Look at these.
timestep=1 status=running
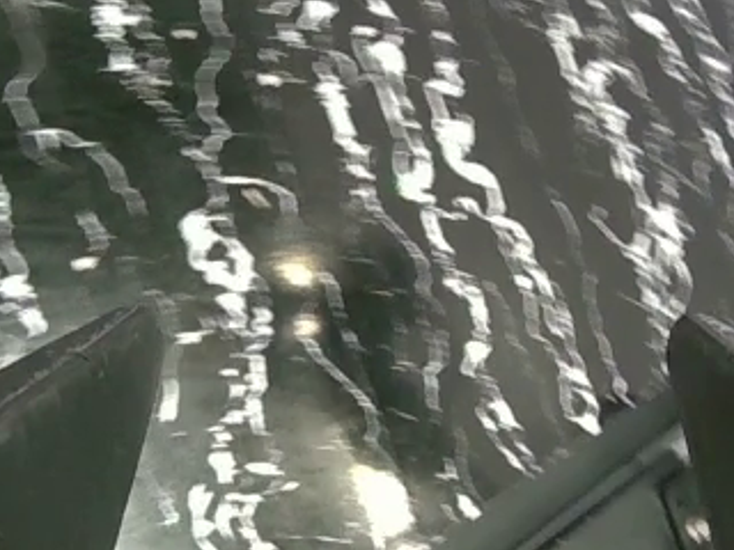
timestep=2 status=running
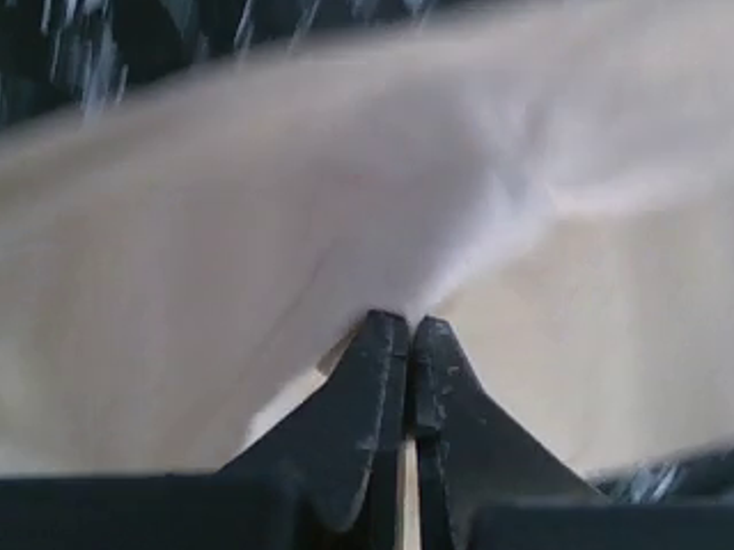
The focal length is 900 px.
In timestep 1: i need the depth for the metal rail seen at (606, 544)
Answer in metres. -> 0.536 meters
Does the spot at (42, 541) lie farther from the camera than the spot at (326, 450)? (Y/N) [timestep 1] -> N
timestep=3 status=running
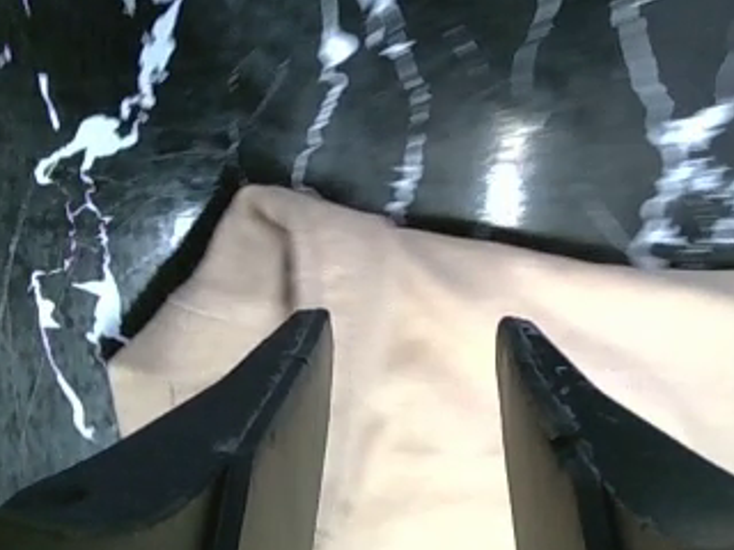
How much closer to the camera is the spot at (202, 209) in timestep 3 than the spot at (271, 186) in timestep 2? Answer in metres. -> 0.198 meters
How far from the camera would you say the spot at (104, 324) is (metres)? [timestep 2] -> 0.376 meters
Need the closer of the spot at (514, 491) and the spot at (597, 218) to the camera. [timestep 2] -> the spot at (514, 491)
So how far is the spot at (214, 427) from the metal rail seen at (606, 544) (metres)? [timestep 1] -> 0.259 meters
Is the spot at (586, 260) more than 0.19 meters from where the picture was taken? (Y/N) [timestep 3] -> Y
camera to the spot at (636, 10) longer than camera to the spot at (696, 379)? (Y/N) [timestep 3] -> N
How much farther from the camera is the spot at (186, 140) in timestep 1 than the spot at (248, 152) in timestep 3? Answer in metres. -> 0.229 meters
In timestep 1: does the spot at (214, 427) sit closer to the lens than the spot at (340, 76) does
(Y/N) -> Y
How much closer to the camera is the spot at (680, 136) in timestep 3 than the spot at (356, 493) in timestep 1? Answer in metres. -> 0.208 meters
